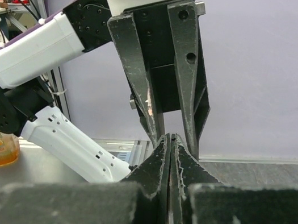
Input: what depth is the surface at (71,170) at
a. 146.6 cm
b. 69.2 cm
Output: b
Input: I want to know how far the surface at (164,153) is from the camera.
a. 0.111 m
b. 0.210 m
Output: a
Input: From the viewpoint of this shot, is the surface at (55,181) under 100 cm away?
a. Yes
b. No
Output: a
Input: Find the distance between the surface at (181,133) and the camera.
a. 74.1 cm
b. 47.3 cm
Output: a
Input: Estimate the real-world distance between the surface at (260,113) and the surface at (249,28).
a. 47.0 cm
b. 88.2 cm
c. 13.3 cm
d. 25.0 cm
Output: d
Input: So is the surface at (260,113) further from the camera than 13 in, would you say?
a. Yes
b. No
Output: a
